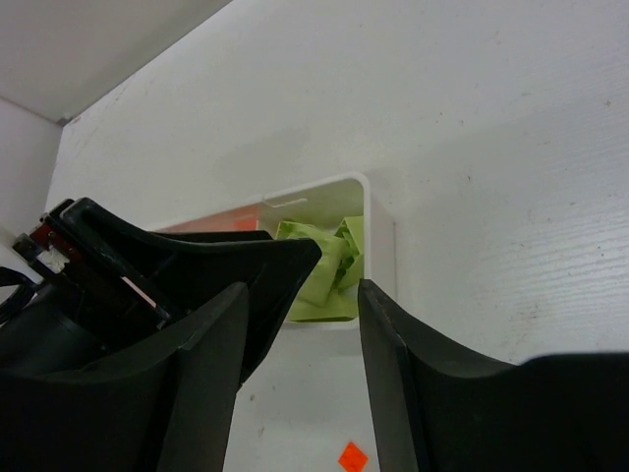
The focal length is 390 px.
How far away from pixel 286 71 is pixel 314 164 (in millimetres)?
128

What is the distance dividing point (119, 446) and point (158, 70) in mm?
635

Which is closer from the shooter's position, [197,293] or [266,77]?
[197,293]

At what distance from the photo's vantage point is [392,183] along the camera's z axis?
30.0 cm

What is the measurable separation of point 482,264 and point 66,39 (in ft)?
2.255

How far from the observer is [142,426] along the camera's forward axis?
0.198ft

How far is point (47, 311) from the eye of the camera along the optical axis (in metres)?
0.148

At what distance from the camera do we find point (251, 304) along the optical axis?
0.605 feet

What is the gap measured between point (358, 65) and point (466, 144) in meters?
0.139

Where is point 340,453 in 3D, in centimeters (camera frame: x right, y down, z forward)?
(1.7, 14.8, 26.6)

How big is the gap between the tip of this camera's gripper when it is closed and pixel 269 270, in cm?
4.6

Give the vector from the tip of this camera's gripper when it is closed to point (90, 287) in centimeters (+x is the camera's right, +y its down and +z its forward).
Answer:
(-8.4, 0.0, 0.3)

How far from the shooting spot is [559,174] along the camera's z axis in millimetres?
234

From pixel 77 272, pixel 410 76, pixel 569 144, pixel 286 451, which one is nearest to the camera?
pixel 77 272

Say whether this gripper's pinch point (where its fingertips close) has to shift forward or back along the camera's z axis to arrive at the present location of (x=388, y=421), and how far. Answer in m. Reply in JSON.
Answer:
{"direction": "back", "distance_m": 0.063}

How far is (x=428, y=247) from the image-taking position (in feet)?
0.884

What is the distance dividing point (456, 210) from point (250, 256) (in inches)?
6.03

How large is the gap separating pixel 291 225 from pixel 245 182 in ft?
0.379

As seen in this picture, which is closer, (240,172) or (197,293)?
(197,293)

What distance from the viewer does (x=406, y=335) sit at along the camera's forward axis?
3.52 inches

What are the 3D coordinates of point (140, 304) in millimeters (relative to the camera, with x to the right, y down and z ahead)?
(-72, 27, 158)

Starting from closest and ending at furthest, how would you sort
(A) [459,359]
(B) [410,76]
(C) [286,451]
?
(A) [459,359], (C) [286,451], (B) [410,76]

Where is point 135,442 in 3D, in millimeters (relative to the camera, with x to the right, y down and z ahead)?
(-28, 32, 60)

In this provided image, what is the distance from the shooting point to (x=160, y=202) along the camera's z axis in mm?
481

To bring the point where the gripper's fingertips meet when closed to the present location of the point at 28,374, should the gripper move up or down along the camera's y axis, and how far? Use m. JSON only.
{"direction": "down", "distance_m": 0.030}

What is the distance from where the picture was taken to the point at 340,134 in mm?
343
